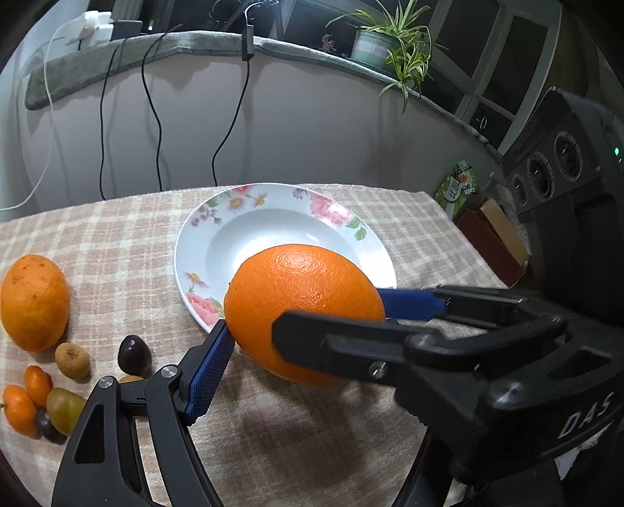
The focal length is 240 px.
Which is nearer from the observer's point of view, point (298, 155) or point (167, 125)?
point (167, 125)

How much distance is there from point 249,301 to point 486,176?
1214 mm

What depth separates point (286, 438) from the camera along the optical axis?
0.385ft

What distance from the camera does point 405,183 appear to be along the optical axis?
2.251 ft

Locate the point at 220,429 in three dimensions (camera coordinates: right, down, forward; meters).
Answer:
(-0.053, 0.103, 0.111)

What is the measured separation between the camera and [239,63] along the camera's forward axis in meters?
0.282

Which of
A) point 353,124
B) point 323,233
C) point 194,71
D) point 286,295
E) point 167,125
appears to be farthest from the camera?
point 353,124

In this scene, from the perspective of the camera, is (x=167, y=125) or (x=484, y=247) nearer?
(x=167, y=125)

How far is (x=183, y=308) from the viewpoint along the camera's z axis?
159 mm

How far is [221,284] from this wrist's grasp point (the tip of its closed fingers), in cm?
7.4

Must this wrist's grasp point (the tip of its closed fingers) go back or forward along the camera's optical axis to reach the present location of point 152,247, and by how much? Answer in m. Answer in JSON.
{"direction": "forward", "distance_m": 0.054}

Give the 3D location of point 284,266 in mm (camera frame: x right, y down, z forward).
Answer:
(-9, 3, 94)

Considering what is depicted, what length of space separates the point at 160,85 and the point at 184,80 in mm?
42

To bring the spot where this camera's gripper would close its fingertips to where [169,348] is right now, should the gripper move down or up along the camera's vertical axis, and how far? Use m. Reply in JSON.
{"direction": "down", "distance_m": 0.026}

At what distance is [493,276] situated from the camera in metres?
0.313

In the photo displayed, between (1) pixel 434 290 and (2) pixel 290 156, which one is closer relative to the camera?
(1) pixel 434 290

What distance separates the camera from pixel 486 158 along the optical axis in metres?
0.730

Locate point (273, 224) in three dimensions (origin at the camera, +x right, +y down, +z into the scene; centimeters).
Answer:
(-3.3, -3.3, 22.8)

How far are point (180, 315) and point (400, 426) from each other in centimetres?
18.3

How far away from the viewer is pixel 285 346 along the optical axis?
3.08 inches

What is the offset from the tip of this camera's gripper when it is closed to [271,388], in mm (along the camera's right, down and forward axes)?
(-24, 50, 10)

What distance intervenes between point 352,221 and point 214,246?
0.444 ft

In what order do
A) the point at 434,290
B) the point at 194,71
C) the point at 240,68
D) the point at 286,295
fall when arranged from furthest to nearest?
the point at 240,68
the point at 194,71
the point at 434,290
the point at 286,295

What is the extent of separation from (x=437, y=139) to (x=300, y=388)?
0.737 meters

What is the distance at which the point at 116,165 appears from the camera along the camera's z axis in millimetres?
311

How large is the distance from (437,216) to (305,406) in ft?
1.290

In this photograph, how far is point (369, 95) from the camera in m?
0.413
